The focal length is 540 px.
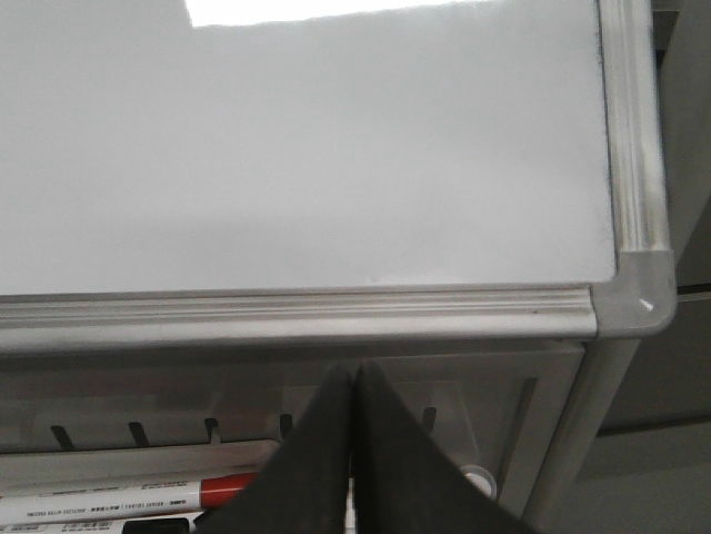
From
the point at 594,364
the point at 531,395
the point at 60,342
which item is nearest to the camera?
the point at 60,342

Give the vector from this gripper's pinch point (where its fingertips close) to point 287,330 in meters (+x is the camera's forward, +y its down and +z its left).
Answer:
(0.068, -0.006, 0.026)

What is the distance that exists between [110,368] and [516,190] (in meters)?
0.200

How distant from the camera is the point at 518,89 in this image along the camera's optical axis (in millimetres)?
198

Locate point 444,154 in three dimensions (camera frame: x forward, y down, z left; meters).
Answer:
(0.195, -0.036, -0.030)

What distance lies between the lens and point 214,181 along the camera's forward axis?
0.623ft

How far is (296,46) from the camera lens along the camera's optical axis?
0.195m

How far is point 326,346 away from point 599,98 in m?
0.133

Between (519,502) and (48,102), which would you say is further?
(519,502)

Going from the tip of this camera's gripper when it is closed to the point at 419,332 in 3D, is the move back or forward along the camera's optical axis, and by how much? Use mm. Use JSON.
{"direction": "forward", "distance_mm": 70}

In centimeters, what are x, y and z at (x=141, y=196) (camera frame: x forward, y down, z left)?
(18.8, -2.0, 7.5)

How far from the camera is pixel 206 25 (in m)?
0.194

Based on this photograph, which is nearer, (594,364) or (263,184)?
(263,184)

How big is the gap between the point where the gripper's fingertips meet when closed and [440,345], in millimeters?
80

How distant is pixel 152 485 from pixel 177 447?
2.2 centimetres

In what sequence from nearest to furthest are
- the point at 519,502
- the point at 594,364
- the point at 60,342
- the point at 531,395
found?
the point at 60,342
the point at 594,364
the point at 531,395
the point at 519,502

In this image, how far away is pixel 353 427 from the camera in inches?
3.59

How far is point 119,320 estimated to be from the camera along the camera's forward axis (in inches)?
7.26

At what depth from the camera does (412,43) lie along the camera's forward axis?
0.198 metres

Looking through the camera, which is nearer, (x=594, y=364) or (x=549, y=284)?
(x=549, y=284)

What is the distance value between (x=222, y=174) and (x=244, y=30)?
0.171 feet

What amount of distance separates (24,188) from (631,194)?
21.1 centimetres

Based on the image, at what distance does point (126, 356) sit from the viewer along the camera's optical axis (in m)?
0.187

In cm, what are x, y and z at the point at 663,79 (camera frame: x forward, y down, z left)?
(20.1, -6.4, -11.1)

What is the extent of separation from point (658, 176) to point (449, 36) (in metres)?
0.090

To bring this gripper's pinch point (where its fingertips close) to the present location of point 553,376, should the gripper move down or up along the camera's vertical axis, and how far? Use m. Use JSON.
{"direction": "down", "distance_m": 0.027}

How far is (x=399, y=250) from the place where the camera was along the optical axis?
19.1 cm
